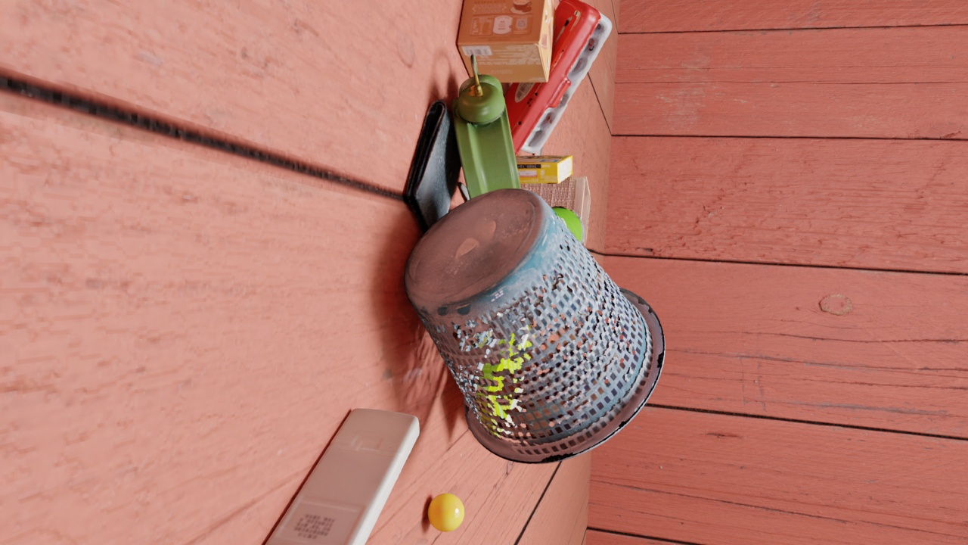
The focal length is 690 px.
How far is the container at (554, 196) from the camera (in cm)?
109.8
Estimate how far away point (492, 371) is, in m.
0.90
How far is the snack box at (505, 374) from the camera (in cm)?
84.8
